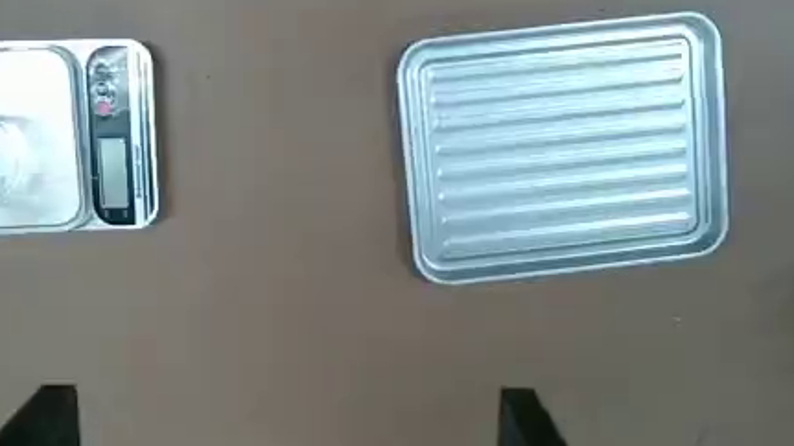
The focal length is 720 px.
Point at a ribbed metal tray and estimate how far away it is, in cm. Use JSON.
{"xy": [562, 146], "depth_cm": 57.8}
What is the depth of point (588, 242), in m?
0.588
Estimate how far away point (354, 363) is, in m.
0.598
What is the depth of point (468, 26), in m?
0.567
